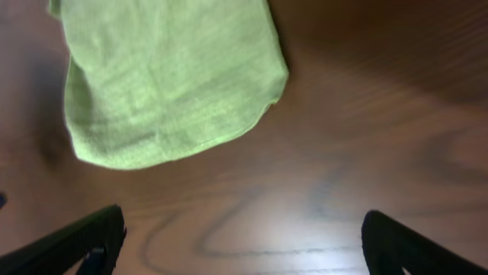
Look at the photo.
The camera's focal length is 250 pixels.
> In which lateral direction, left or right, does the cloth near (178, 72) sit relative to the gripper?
left
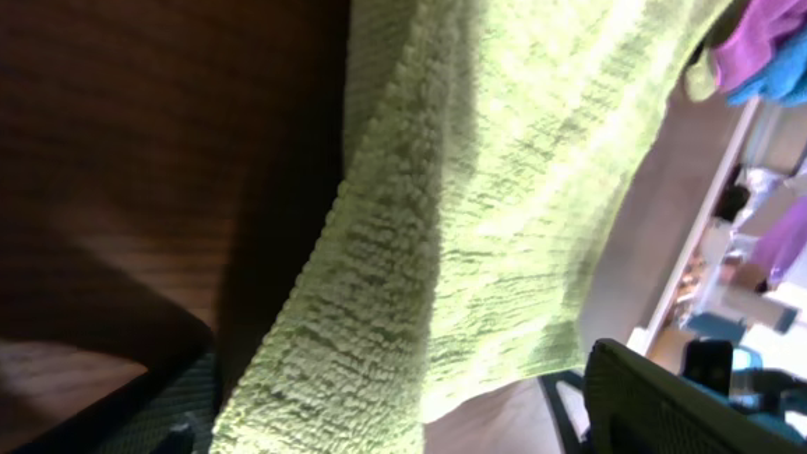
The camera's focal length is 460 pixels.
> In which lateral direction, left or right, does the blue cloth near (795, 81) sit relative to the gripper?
right
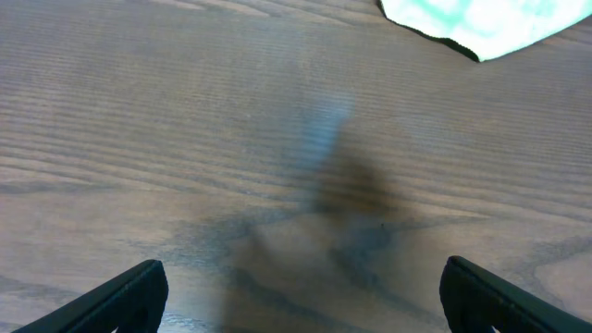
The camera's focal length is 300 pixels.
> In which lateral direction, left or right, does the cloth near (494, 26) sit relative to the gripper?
right
